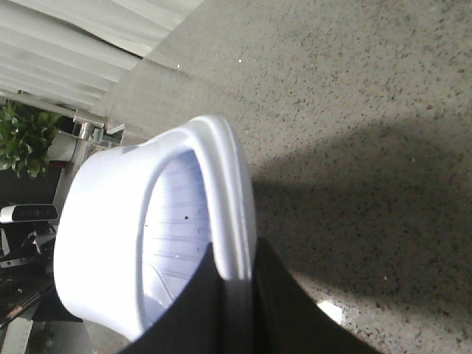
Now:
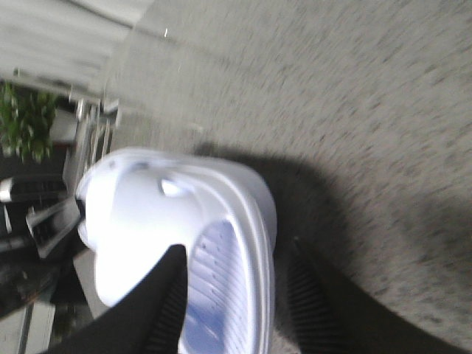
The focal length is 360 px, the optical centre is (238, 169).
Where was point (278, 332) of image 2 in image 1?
hidden
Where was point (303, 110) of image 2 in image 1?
[315, 138]
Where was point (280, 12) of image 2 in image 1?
[294, 55]
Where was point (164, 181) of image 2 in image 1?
moved
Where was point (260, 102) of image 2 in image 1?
[274, 131]
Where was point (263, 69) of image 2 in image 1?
[277, 102]
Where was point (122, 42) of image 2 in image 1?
[130, 70]
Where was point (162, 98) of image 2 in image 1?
[173, 124]
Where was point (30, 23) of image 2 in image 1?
[42, 49]
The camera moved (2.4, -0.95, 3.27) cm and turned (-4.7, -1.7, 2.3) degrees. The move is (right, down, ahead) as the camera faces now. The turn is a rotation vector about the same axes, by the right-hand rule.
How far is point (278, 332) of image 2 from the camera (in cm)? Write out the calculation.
In image 1: hidden, so can't triangulate
Estimated depth ≈ 23.6 cm
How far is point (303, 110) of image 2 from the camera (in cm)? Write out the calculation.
In image 1: (315, 138)
Lens distortion: small
Corrected for the turn = (315, 138) rotated by (4.7, 1.7, -2.3) degrees = (325, 104)
Disparity in x = 325 - 303 = 22 px
Pixels from centre = 325 - 238 = 87 px
Depth = (focal length · move right - pixels from centre · move ahead) / disparity = (360 · 2.4 - 87 · 3.27) / 22 = (864 - 284.49) / 22 = 579.51 / 22 = 26.3 cm
